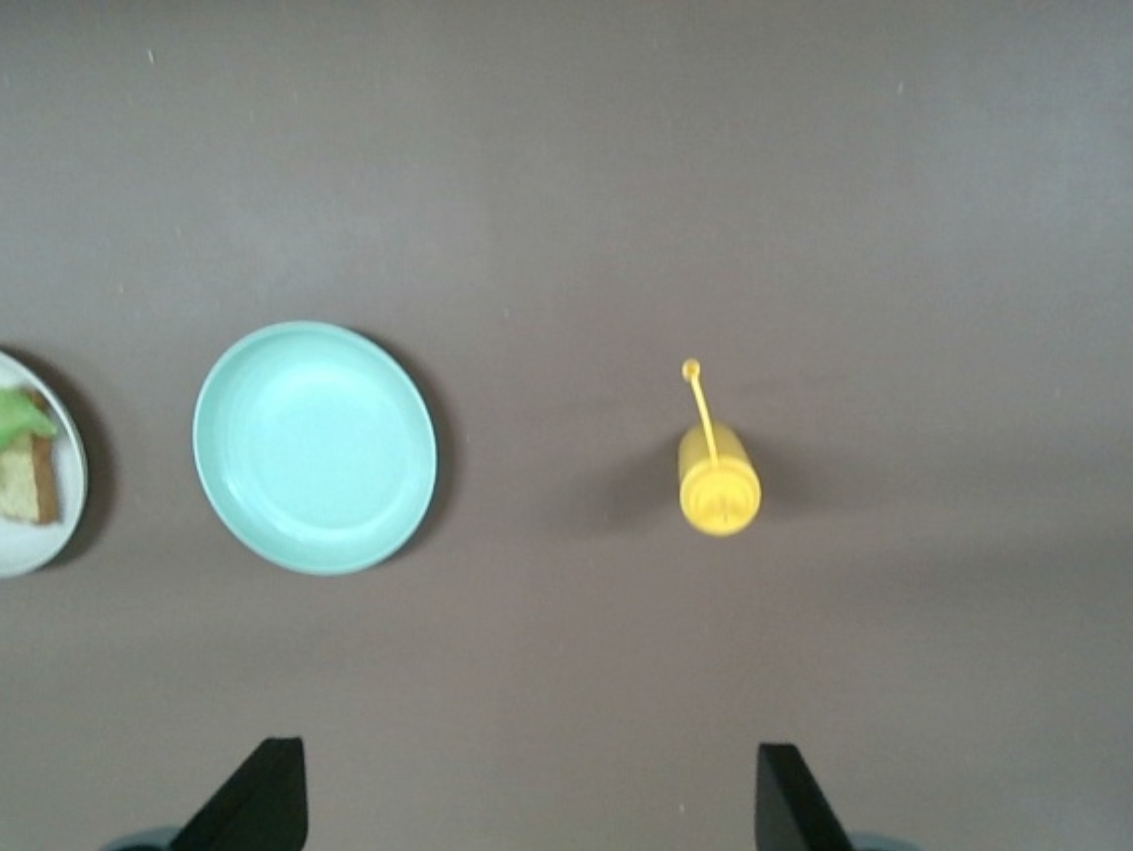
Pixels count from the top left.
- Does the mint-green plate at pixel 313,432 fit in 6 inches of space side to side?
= No
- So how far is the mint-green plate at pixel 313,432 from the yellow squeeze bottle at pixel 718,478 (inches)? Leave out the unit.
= 13.6
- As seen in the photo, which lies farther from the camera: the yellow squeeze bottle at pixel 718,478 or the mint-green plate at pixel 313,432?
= mint-green plate
